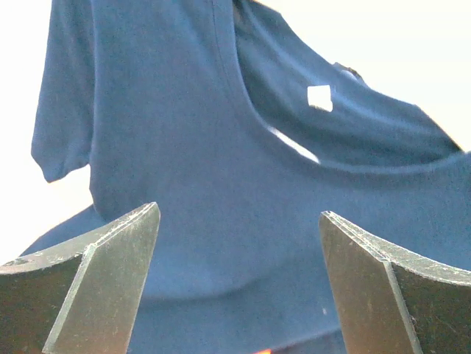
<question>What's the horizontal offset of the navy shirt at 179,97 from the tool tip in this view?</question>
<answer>The horizontal offset in the image from the tool tip to the navy shirt at 179,97 is 62 millimetres to the left.</answer>
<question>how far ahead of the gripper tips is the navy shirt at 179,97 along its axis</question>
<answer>In the gripper's forward direction, the gap from the tips to the navy shirt at 179,97 measures 159 millimetres.</answer>
